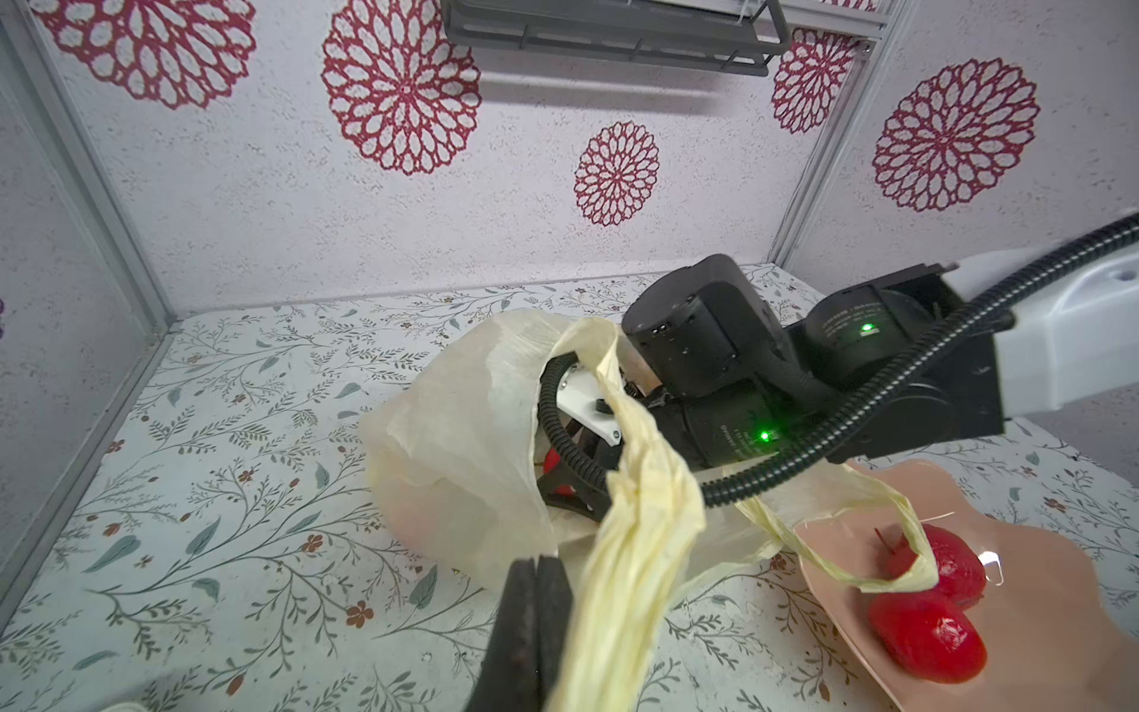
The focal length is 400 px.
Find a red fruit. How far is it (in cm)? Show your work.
Position in the image: (927, 633)
Edges: (893, 658), (962, 612)
Size in the image = sqrt((962 - 893)**2 + (658 - 612)**2) = 83 px
Real size ~ 5.7 cm
Depth = focal length * real size / size in the image = 400 * 5.7 / 83 = 27.5 cm
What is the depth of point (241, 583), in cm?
31.0
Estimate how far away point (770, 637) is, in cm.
31.3
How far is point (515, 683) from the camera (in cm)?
6.2
